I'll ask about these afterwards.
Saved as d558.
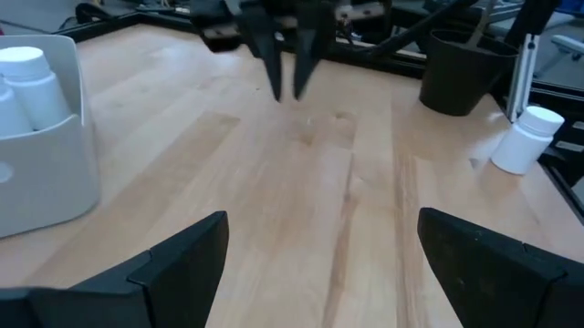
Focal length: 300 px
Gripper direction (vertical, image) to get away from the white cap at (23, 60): down.
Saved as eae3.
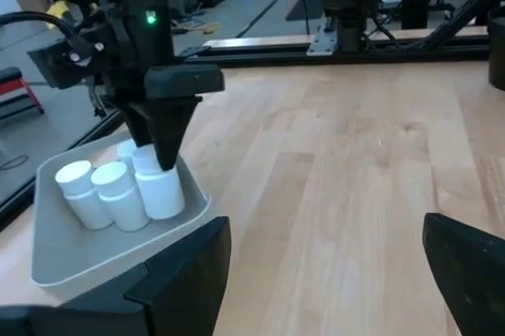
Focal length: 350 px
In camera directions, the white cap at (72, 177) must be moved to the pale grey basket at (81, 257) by 0.7 centimeters to the right, 8.3 centimeters down and 0.5 centimeters forward.
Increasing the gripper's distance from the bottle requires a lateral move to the right.
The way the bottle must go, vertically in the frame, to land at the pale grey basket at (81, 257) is down.
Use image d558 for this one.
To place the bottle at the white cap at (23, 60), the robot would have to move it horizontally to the left in the image.
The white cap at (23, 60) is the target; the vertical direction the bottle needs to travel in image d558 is up.
